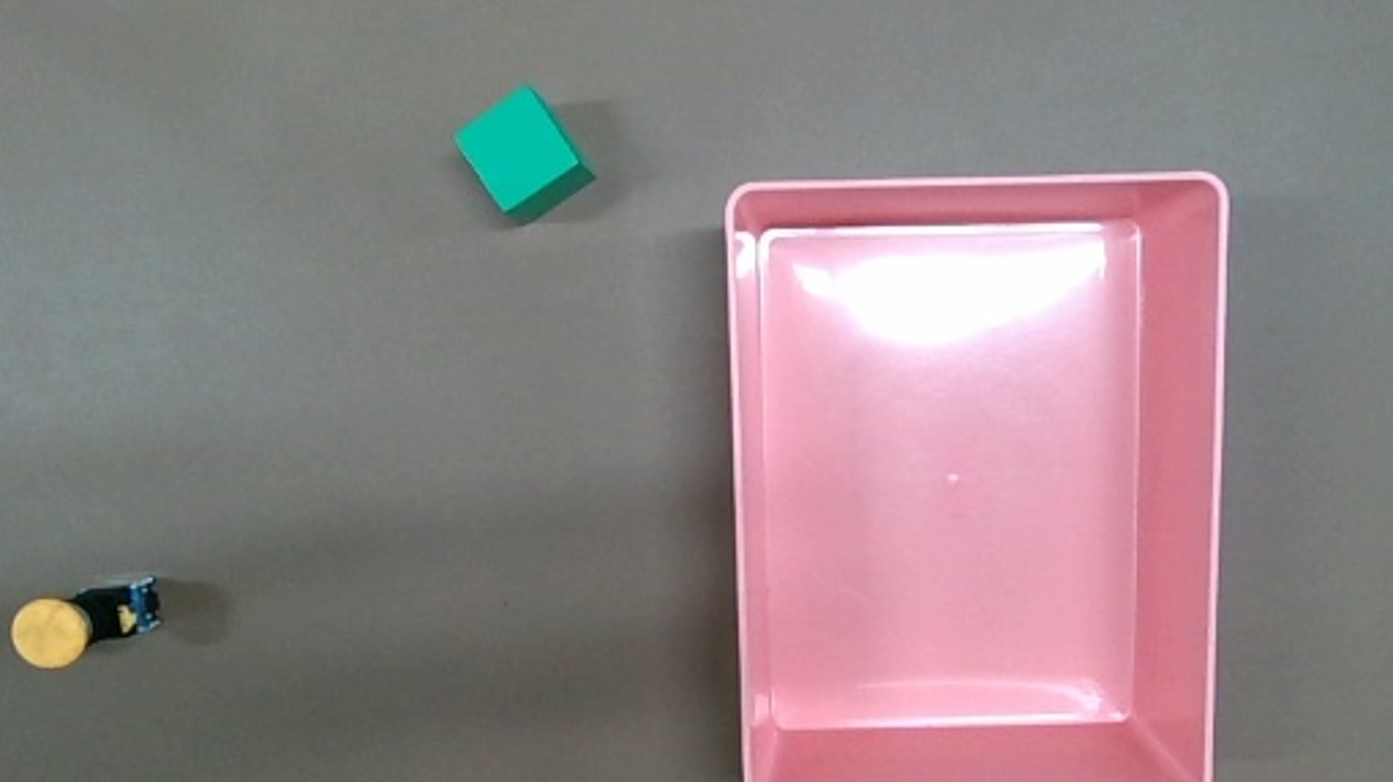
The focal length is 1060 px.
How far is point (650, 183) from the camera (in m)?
0.60
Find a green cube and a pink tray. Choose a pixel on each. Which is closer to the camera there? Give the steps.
Green cube: at (519, 151), depth ≈ 55.5 cm
Pink tray: at (980, 363), depth ≈ 61.1 cm
Comparison: 55.5 < 61.1
Answer: green cube
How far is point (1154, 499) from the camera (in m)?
0.60
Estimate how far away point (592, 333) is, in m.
0.61
